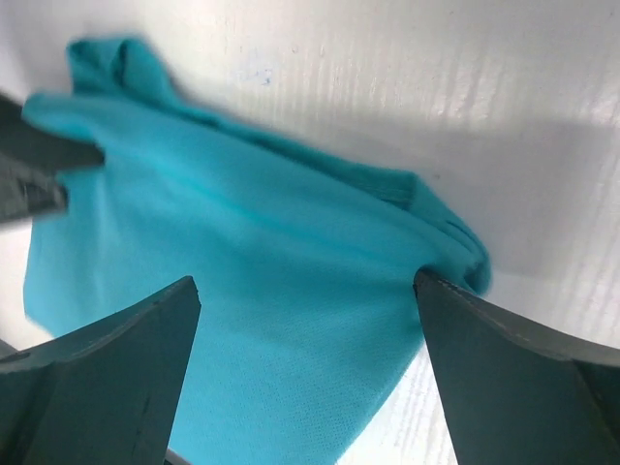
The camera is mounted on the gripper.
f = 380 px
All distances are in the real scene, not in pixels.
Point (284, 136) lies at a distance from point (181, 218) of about 7.7 cm.
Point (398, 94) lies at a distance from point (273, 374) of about 15.0 cm.
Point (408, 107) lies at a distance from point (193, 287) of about 10.8 cm.
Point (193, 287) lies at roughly 14.3 cm from the camera.
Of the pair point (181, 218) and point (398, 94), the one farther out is point (181, 218).
